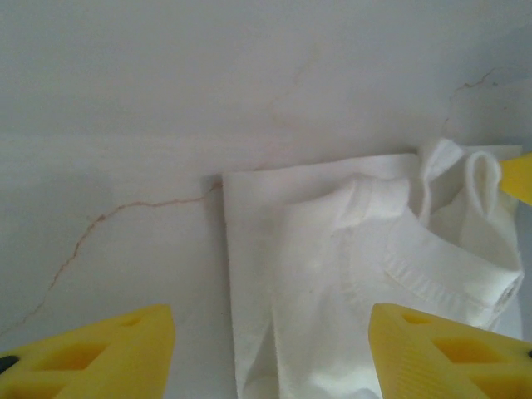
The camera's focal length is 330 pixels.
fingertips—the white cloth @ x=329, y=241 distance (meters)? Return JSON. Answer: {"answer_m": 0.052}
